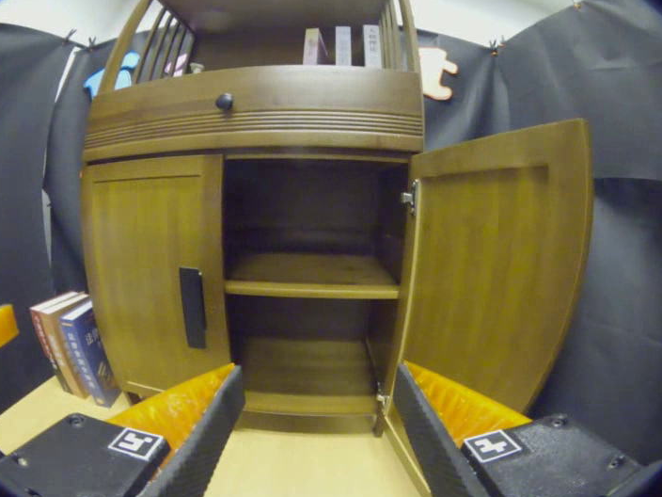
- Compare the depth of the surface at x=505, y=442 and the surface at x=450, y=182; which is closer to the camera?
- the surface at x=505, y=442
- Checking: how far is the surface at x=472, y=264 from my camera right now? I need it in centimetres. No need to be exact.
- 28cm
- I want to know how far the surface at x=128, y=153 is from the camera. I need it in centimetres. No need to be exact.
- 37cm
- Is the surface at x=308, y=272 nearer the camera than the surface at x=216, y=189, or is it the reverse?
- the surface at x=216, y=189
